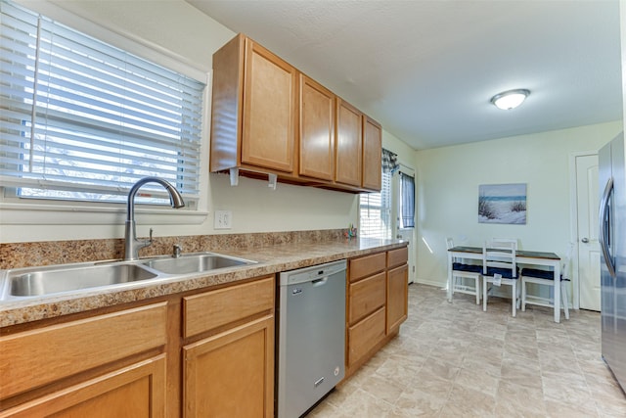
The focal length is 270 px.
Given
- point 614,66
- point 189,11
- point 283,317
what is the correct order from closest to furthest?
point 283,317
point 189,11
point 614,66

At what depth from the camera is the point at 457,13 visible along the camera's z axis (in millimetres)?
1656

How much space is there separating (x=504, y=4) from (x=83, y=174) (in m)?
2.46

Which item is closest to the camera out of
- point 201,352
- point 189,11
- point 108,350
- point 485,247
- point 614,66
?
point 108,350

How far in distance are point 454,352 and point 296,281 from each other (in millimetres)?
1784

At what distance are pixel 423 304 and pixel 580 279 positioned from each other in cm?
201

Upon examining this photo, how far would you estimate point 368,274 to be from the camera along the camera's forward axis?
2.03 metres

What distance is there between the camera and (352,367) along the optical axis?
1.93 metres

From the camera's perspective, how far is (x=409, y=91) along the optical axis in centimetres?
268

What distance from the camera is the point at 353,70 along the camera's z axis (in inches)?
91.9

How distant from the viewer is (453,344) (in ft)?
8.07

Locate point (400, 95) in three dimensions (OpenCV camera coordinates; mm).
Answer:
(892, -1157, 2766)

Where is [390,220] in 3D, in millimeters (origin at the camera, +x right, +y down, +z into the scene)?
(1171, 177, 4086)

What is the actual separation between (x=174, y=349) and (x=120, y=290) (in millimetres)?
308

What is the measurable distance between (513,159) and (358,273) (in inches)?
139

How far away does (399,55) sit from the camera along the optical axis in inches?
82.4

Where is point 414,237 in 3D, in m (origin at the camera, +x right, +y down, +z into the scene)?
(1.77, 0.49, 4.73)

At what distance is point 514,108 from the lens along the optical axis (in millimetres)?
2979

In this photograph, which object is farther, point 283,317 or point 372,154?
point 372,154

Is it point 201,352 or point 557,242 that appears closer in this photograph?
point 201,352

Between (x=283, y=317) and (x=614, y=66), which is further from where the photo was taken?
(x=614, y=66)

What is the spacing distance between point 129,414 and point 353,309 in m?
1.32

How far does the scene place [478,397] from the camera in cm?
173
